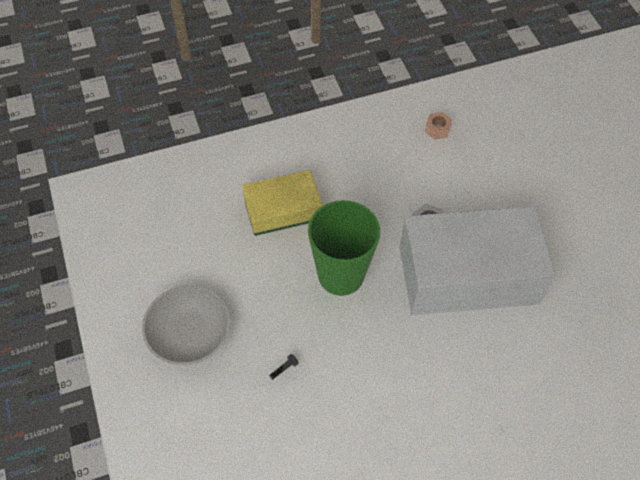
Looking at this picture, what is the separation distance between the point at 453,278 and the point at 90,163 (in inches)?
55.49

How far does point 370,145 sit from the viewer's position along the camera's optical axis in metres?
1.055

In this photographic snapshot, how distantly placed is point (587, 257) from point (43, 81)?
1.711 m

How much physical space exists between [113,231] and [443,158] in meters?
0.443

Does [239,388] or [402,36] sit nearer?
[239,388]

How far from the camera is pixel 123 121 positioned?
2109 mm

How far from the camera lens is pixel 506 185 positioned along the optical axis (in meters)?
1.022

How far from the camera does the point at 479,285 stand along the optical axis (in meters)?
0.872

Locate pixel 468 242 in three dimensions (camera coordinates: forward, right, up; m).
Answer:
(0.891, 0.171, -0.003)

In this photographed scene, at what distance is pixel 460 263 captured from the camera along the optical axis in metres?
0.877

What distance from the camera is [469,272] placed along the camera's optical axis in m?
0.871

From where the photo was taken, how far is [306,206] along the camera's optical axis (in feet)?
3.145

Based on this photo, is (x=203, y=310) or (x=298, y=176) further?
(x=298, y=176)

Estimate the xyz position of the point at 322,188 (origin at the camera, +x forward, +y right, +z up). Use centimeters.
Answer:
(101.7, 0.3, 6.8)

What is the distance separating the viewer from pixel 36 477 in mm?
1613

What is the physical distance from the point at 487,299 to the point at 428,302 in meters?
0.071

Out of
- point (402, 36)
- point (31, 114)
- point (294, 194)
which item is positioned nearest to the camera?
point (294, 194)
